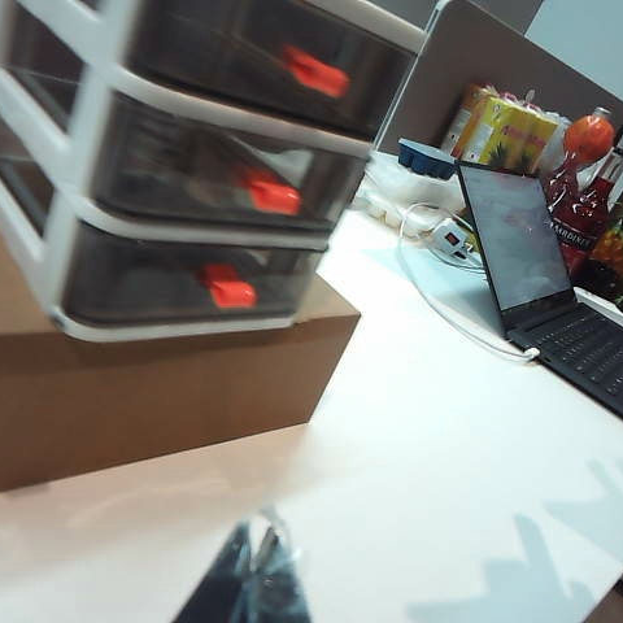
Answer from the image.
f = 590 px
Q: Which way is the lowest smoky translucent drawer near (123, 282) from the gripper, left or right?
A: I'm going with left.
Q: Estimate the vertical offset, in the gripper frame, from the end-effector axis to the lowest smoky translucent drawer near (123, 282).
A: You'd move 2.8 cm down.
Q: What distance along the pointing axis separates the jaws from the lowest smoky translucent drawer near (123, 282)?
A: Something like 15.4 cm.
